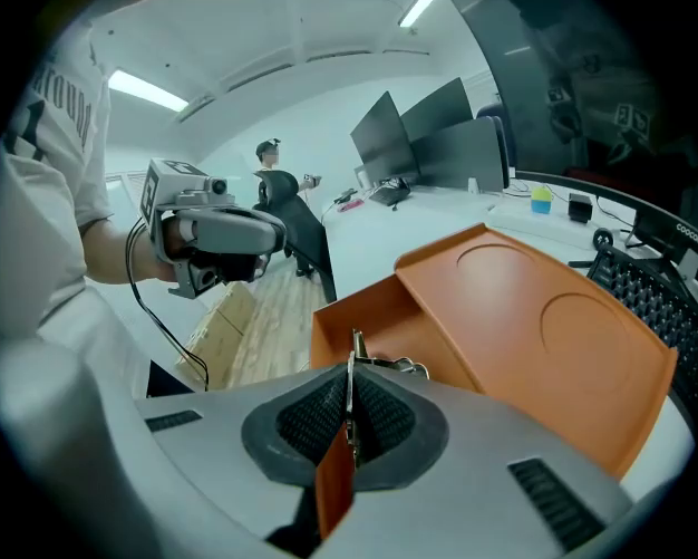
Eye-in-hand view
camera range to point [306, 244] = 71.2 cm.
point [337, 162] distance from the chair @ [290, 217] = 244.3 cm.
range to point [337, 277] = 40.5 cm.
